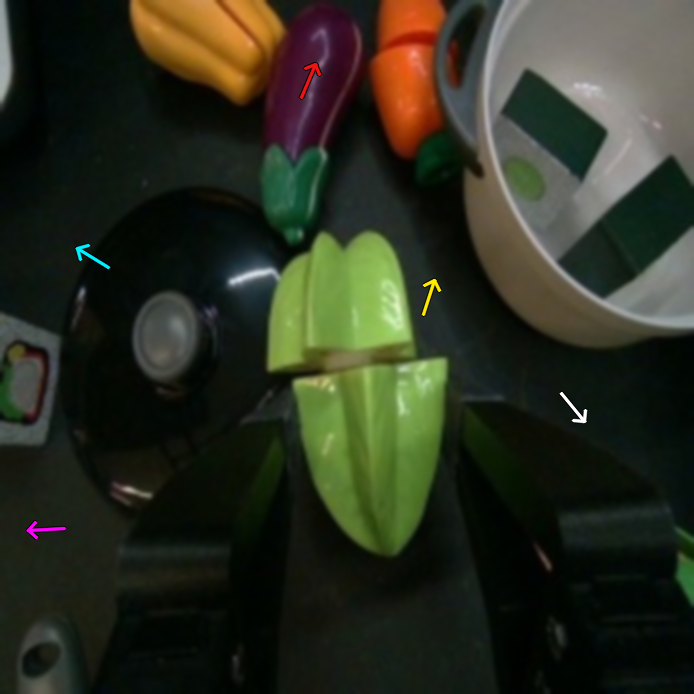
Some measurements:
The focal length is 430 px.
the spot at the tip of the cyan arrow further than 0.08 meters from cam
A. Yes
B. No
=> A.
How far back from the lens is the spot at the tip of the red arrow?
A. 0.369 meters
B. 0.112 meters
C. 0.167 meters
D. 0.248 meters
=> C.
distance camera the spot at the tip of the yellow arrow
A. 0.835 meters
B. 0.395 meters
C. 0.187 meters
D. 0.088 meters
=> C.
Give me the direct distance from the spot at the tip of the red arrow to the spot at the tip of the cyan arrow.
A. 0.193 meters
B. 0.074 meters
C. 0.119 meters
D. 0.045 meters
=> C.
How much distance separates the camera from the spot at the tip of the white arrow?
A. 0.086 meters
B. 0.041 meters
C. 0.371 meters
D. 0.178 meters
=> D.
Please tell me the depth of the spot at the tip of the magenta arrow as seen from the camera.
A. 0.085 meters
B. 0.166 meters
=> B.
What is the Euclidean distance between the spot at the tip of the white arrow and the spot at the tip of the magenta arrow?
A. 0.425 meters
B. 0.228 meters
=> B.
